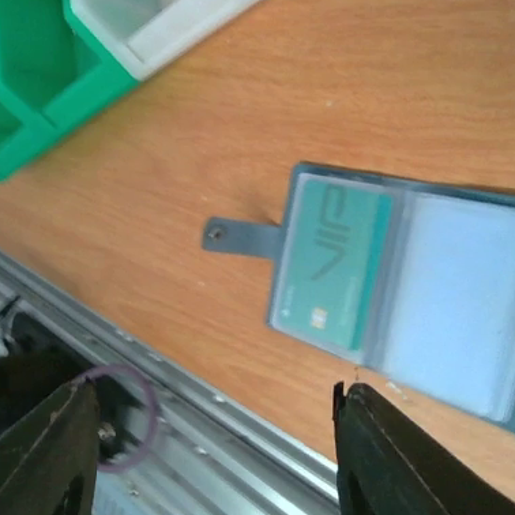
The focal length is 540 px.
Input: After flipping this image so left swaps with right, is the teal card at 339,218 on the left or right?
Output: Left.
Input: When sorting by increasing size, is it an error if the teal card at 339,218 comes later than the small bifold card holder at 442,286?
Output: Yes.
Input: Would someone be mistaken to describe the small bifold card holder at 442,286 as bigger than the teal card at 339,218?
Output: No.
